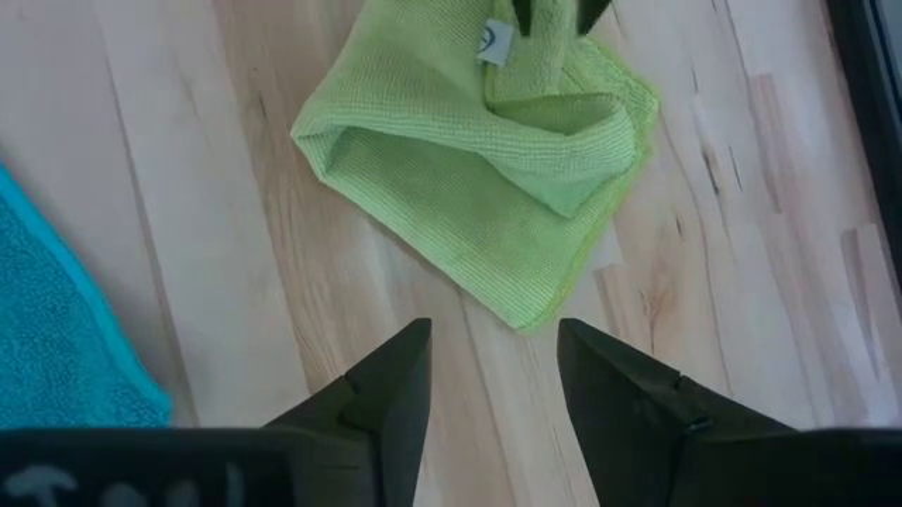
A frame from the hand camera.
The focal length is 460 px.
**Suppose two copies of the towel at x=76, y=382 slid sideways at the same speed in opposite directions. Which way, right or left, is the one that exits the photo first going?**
left

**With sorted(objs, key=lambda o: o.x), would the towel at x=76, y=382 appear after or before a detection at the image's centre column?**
before

